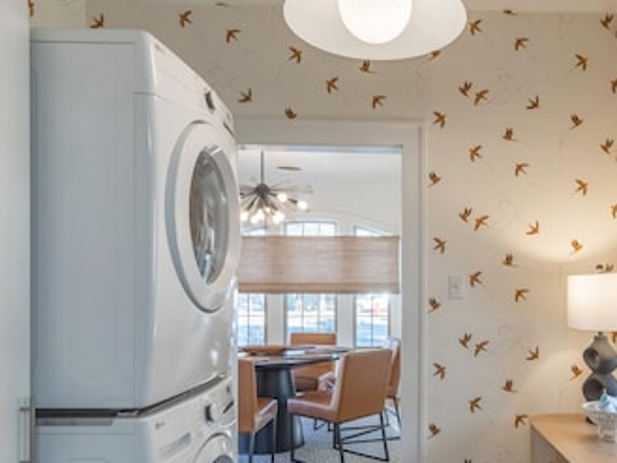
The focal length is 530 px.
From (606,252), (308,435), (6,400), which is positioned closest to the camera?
(6,400)

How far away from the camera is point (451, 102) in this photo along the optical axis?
8.30ft

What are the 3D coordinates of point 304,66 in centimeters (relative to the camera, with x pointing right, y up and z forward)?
(1, 77, 267)

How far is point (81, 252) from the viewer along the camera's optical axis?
1.42 m

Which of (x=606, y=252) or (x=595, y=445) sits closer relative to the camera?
(x=595, y=445)

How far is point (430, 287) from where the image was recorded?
2458 mm

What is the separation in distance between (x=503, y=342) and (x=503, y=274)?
326 mm

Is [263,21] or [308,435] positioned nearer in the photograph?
[263,21]

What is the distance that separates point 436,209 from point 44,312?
1658 millimetres

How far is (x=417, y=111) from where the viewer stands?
255cm

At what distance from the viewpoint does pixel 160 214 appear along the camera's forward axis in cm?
140

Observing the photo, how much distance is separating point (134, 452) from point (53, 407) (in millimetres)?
224

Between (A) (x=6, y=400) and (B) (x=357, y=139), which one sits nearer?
(A) (x=6, y=400)

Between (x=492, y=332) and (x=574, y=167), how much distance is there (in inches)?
35.2

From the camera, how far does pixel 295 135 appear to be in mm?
2638

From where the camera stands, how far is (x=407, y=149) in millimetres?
2546

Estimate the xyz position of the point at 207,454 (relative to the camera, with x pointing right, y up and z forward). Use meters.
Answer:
(-0.28, -0.65, 1.58)

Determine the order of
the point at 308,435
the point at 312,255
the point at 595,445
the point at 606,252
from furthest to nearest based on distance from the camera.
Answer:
1. the point at 312,255
2. the point at 308,435
3. the point at 606,252
4. the point at 595,445

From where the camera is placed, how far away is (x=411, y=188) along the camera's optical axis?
2529 millimetres

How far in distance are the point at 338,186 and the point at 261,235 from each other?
1069 mm

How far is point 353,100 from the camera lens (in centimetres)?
262

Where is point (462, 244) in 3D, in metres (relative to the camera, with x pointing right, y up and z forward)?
(0.74, -0.06, 2.45)

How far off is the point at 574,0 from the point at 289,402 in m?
3.12
